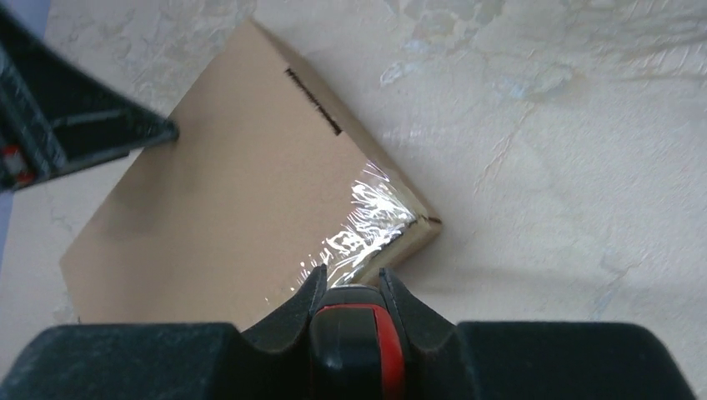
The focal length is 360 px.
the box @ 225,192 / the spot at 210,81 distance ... 8cm.
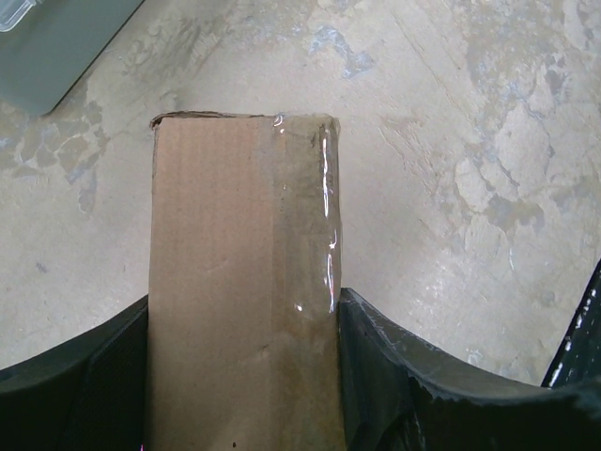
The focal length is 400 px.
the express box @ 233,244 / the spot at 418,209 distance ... 23cm.
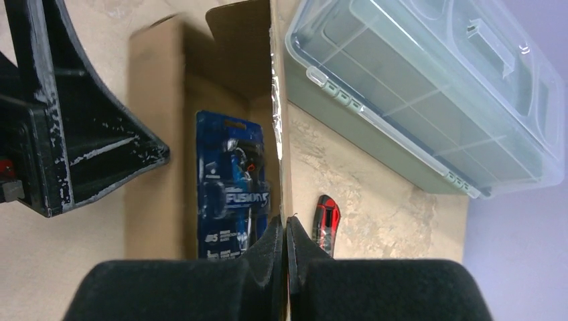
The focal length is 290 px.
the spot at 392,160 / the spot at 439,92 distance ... 18cm.
